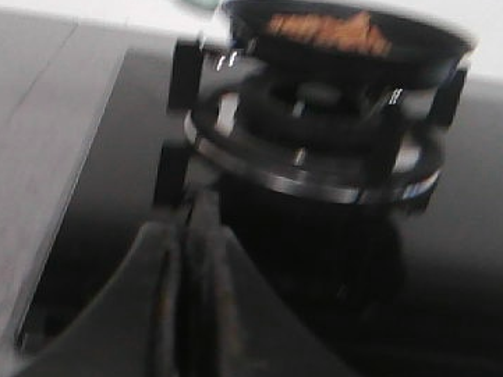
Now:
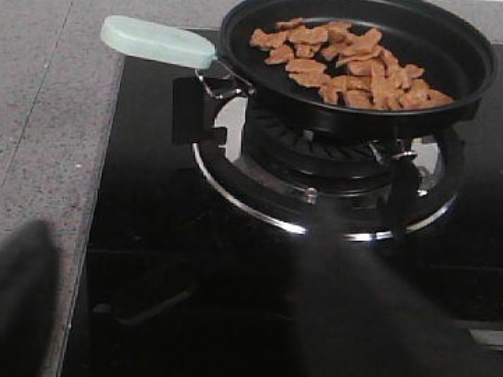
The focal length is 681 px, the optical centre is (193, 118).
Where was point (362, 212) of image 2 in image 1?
[350, 174]
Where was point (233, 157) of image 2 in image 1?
[225, 130]
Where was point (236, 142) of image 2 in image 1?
[228, 117]
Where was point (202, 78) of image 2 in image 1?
[202, 47]
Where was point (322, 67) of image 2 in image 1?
hidden
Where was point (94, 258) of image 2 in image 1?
[85, 186]
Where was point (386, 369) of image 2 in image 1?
on the gripper
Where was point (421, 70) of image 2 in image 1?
hidden
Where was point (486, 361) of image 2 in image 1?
on the gripper
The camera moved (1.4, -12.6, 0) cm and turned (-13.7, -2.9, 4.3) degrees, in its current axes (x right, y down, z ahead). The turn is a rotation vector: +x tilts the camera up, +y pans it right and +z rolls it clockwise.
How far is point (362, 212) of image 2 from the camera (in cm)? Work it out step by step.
Same point in image 1: (350, 174)
Lens distortion: small
Without the rotation = (350, 174) rotated by (13.7, 2.9, -4.3) degrees = (387, -4)
Parallax in y = -4 - 212 = -216 px
Pixels from centre = -4 - 118 = -122 px
Depth = (focal length * move down - pixels from centre * move ahead) / parallax = (681 * (-12.6) - (-122) * 0) / (-216) = (-8580.6 - 0) / (-216) = -8580.6 / (-216) = 39.7 cm
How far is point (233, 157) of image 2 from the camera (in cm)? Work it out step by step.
Same point in image 1: (225, 130)
Lens distortion: small
Without the rotation = (225, 130) rotated by (13.7, 2.9, -4.3) degrees = (256, -39)
Parallax in y = -39 - 157 = -196 px
Pixels from centre = -39 - 118 = -157 px
Depth = (focal length * move down - pixels from centre * move ahead) / parallax = (681 * (-12.6) - (-157) * 0) / (-196) = (-8580.6 - 0) / (-196) = -8580.6 / (-196) = 43.8 cm
